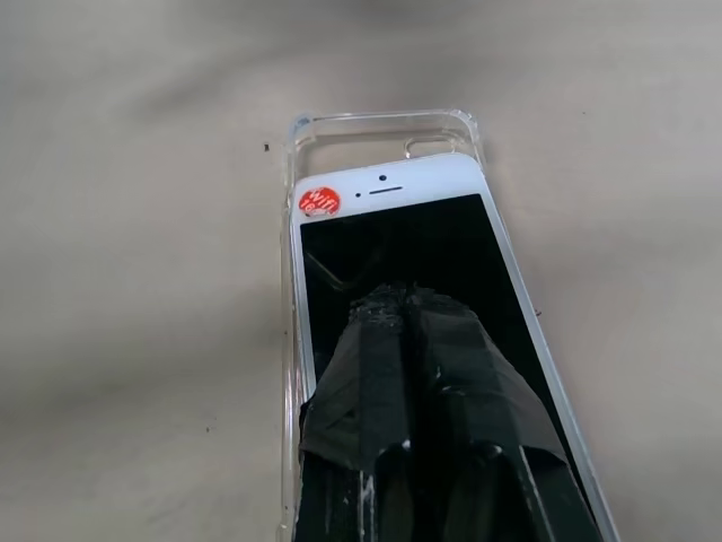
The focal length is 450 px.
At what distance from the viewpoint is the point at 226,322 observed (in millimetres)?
113

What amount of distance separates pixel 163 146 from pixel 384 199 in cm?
6.9

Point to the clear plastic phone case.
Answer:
(379, 123)

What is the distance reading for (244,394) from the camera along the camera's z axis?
0.10 metres

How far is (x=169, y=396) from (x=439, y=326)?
70 millimetres

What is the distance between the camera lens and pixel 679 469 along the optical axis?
95 mm

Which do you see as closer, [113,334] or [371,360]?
[371,360]

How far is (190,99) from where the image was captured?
0.460 ft

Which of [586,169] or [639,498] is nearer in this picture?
[639,498]

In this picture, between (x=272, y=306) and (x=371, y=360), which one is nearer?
(x=371, y=360)

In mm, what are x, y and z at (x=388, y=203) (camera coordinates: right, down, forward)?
(9, -18, 123)

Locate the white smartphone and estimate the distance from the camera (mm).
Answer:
(388,192), 125 mm

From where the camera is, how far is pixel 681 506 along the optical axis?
0.301 ft

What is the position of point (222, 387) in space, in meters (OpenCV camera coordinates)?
(-0.032, 0.028, 0.106)

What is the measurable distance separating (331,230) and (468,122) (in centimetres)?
5.8

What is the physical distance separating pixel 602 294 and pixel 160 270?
11.5cm

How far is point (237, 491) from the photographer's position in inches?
3.82

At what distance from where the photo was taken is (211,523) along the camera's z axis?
0.10 meters

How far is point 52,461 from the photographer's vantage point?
10.0 centimetres
